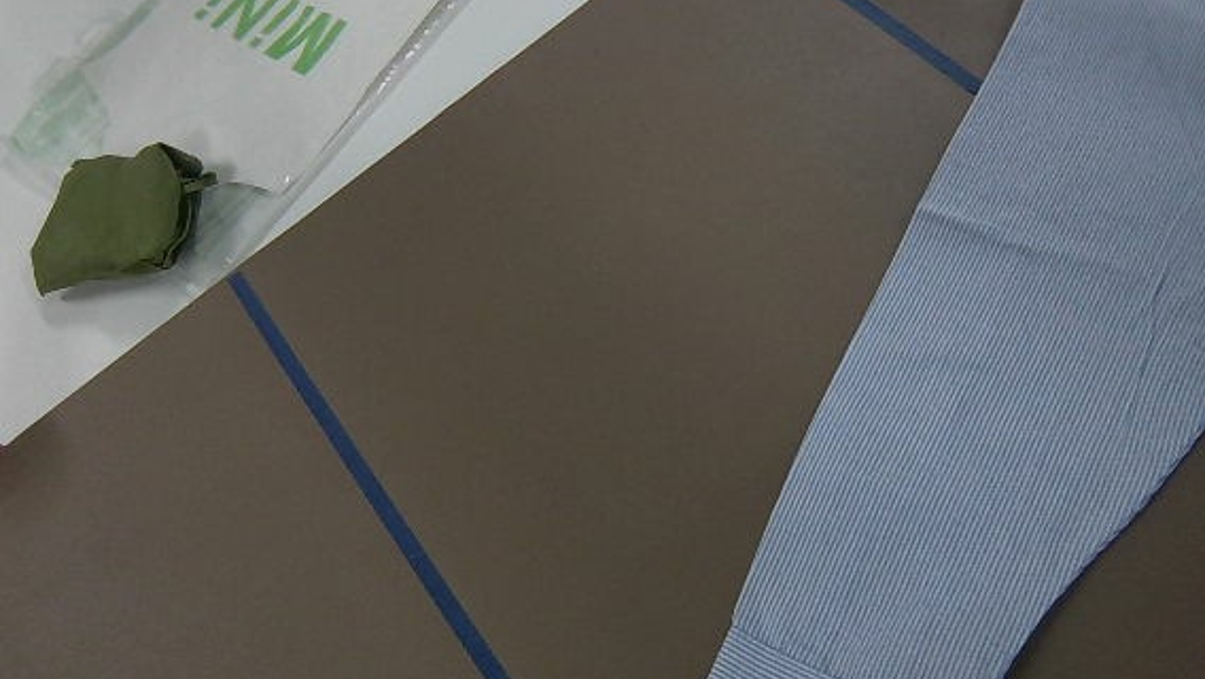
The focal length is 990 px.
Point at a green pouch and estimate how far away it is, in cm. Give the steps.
Location: (117, 217)
Endpoints: (39, 232), (201, 198)
Size in the image = √((201 − 39)² + (232 − 198)²) = 166 px
Real size ≈ 12.6 cm
Depth = focal length × real size ÷ size in the image = 990 × 12.6 ÷ 166 = 75.1 cm
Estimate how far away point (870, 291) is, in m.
0.524
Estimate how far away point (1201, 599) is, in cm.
43.2
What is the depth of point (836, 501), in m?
0.478
